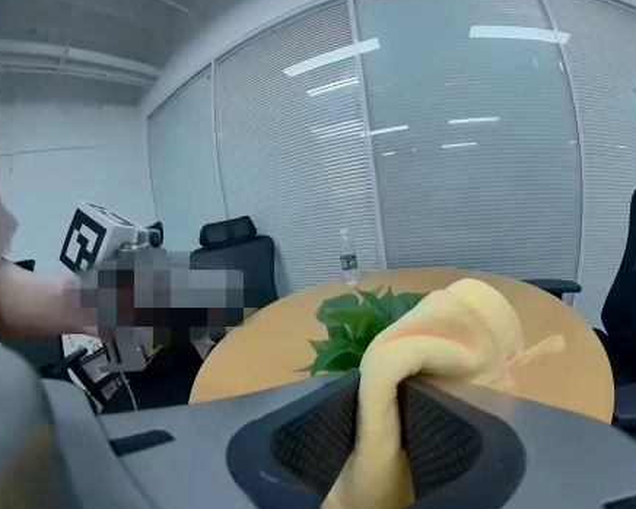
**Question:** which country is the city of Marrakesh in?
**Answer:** Morocco

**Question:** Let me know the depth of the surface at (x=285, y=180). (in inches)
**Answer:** 51.8

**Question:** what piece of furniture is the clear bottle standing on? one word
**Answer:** table

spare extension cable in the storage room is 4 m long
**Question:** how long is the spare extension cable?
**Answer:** 4 m

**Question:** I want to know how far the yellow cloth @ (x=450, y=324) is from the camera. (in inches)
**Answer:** 3.5

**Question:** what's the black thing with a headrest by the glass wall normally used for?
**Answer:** sitting on

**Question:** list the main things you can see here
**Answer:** A yellow cloth, a green plant, a clear bottle, a round wooden table, black office chairs and a white block with a black marker pattern.

